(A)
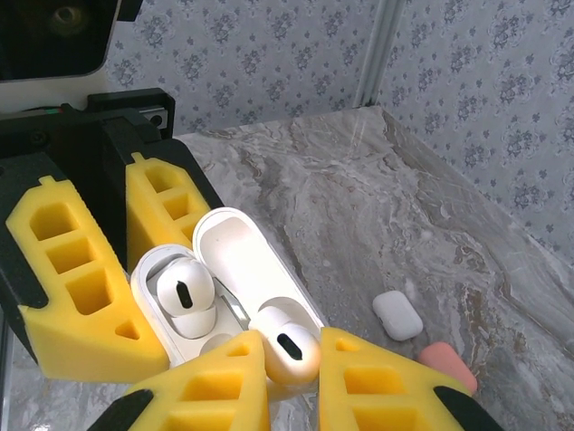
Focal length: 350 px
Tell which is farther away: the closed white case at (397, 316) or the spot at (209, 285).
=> the closed white case at (397, 316)
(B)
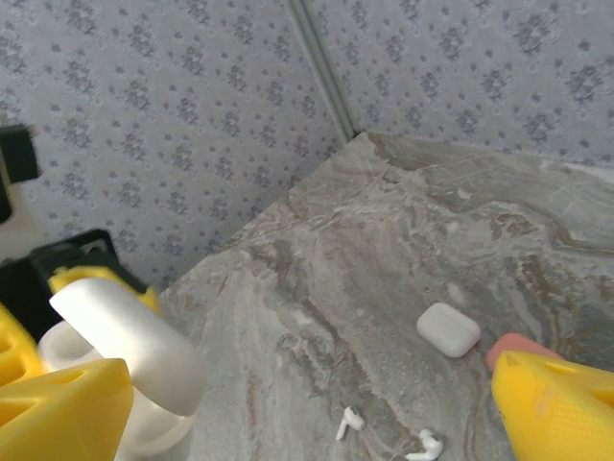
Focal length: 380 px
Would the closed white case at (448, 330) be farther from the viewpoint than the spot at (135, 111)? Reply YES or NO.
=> NO
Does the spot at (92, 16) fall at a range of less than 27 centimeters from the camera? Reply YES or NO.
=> NO
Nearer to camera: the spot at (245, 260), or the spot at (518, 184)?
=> the spot at (518, 184)
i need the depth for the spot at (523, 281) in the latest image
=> approximately 39.7 centimeters
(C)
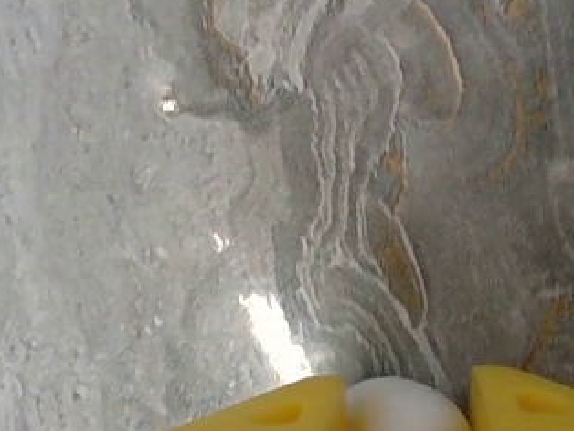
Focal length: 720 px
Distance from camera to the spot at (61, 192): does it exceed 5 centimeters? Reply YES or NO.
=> YES
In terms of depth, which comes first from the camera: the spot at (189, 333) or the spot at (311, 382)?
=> the spot at (311, 382)
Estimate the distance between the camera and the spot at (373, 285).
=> approximately 10.0 centimeters
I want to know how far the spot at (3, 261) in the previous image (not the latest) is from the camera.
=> approximately 15.3 centimeters
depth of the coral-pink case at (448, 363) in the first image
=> approximately 37.4 centimeters
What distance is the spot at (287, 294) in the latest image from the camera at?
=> approximately 10.6 centimeters
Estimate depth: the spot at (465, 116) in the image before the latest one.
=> approximately 60.9 centimeters
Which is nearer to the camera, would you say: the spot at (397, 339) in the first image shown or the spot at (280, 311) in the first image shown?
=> the spot at (280, 311) in the first image shown
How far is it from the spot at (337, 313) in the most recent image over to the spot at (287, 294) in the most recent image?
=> approximately 0.8 centimeters
